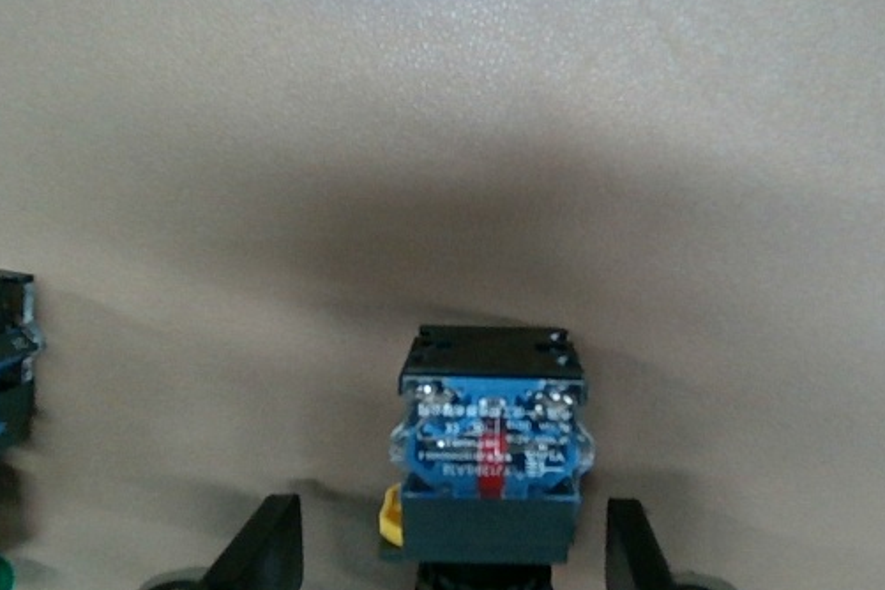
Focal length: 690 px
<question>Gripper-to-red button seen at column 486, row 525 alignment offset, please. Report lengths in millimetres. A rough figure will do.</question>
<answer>Roughly 7 mm to the right and 18 mm up.</answer>
